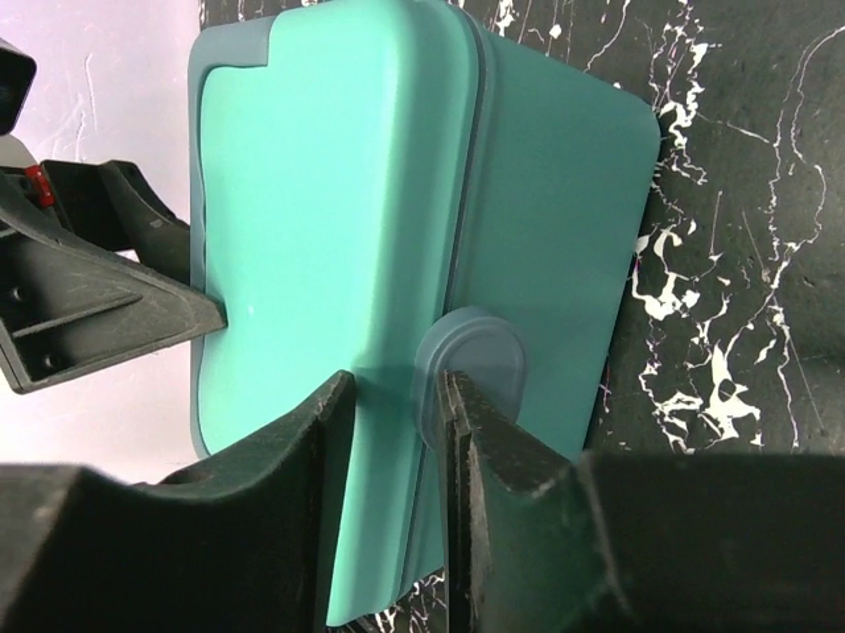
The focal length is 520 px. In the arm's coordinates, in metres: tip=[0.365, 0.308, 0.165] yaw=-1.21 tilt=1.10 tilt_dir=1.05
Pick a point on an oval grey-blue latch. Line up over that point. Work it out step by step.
Oval grey-blue latch: at (486, 367)
Where the gripper would land: (406, 377)
Error right in the picture ≈ 0.009 m
Error up in the picture ≈ 0.002 m
Picture right, in the arm's axes = (cos(yaw), sin(yaw)) = (cos(-1.21), sin(-1.21)) = (0.353, -0.936)
Picture up, in the arm's axes = (-sin(yaw), cos(yaw)) = (0.936, 0.353)
Move = error right * picture right + error up * picture up = 0.009 * (0.353, -0.936) + 0.002 * (0.936, 0.353) = (0.005, -0.008) m
Goal = tip + move = (0.365, 0.308) + (0.005, -0.008) = (0.370, 0.300) m
Distance to move = sqrt(0.005^2 + (-0.008)^2) = 0.009 m
Already lined up (within 0.02 m)? 0.009 < 0.02, so yes
